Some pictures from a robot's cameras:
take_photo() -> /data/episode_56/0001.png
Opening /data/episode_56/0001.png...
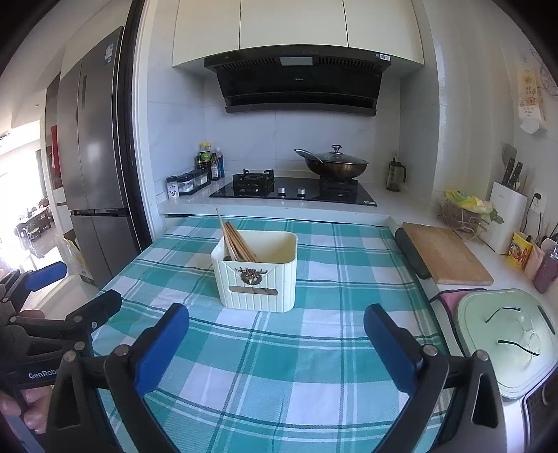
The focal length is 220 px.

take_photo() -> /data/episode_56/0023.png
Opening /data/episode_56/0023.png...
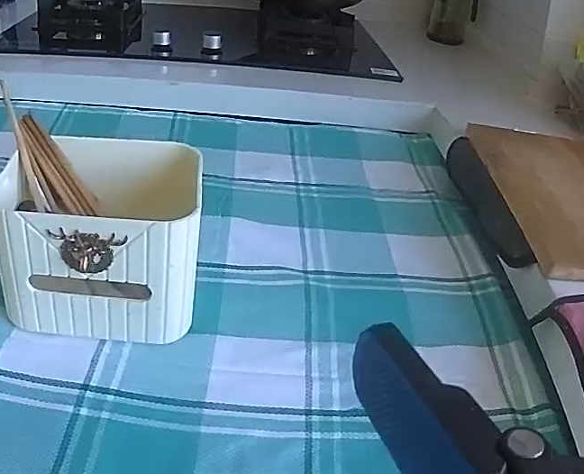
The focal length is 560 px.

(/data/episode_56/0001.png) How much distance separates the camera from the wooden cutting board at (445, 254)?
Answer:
0.446 m
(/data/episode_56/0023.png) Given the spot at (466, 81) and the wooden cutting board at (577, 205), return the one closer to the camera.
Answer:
The wooden cutting board at (577, 205)
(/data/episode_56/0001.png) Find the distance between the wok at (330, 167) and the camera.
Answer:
0.873 m
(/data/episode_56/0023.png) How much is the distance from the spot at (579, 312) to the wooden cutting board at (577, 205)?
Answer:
0.175 m
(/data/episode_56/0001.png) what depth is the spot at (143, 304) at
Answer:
0.424 m
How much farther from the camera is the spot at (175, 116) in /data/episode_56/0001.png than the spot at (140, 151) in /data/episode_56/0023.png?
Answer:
0.435 m
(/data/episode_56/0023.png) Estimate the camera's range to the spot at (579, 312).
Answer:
0.444 m
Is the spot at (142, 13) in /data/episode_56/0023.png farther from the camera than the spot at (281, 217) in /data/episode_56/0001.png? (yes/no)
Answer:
Yes
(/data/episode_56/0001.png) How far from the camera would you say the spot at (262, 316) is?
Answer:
0.415 m
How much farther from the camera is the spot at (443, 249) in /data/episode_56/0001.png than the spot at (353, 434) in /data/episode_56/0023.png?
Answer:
0.071 m
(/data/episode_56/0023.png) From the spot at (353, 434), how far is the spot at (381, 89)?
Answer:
0.594 m
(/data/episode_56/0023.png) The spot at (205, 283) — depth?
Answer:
0.514 m
